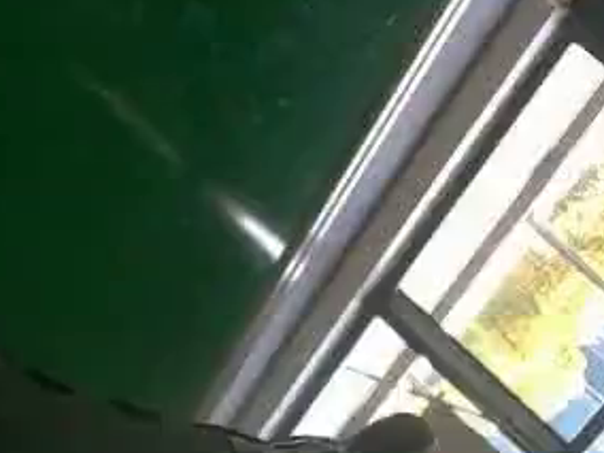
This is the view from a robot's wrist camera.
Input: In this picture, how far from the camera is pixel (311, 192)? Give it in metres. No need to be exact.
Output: 1.00m
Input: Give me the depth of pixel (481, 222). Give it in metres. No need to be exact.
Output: 3.40m
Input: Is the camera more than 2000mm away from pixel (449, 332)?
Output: yes
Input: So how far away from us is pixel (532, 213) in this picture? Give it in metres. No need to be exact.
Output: 3.27m
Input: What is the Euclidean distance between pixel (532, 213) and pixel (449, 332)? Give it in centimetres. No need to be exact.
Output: 59cm
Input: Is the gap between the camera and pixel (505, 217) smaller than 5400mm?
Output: yes
